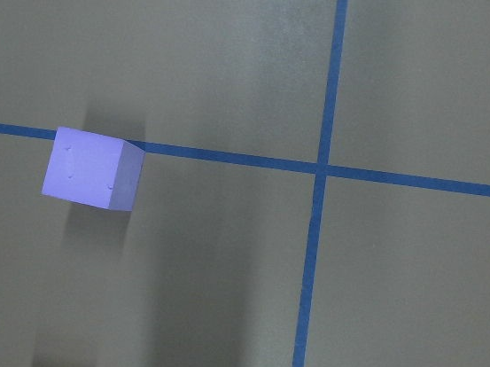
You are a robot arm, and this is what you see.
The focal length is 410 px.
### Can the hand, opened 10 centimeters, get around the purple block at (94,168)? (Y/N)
Y

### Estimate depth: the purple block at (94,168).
343 millimeters

